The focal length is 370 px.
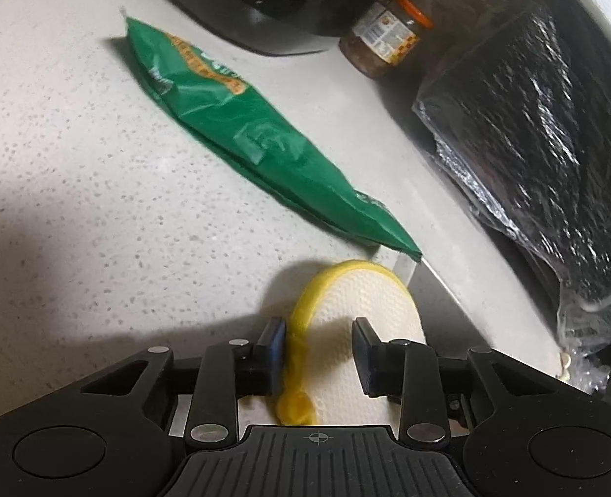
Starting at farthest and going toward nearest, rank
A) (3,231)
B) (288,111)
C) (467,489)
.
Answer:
(288,111) > (3,231) > (467,489)

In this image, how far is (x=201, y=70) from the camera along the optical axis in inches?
8.00

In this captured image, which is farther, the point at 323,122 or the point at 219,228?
the point at 323,122

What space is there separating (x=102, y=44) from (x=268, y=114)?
0.13m

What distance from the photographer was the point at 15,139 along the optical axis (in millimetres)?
134

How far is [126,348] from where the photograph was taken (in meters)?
0.13

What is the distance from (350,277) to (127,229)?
0.360 feet

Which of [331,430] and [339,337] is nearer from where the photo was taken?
[331,430]

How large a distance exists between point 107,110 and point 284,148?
0.11m

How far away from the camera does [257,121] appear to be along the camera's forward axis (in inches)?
8.28

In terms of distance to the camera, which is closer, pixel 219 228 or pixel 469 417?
pixel 469 417

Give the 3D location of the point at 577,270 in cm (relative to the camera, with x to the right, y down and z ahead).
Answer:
(34.3, 3.1, 37.4)

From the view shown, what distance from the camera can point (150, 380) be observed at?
7.9 centimetres

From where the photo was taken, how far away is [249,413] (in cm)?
14.6

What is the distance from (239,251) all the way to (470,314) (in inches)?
9.11

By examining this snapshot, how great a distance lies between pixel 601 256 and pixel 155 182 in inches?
18.78

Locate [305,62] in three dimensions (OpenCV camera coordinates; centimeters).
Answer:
(-0.1, -19.6, 35.5)

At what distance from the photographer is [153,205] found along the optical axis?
0.17 meters

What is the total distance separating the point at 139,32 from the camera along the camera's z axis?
178 mm

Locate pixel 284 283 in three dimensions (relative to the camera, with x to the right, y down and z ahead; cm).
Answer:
(-1.1, 1.9, 20.3)

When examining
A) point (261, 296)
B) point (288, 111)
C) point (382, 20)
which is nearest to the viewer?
point (261, 296)

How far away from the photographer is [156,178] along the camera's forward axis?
18.0 centimetres

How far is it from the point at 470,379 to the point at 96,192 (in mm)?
170
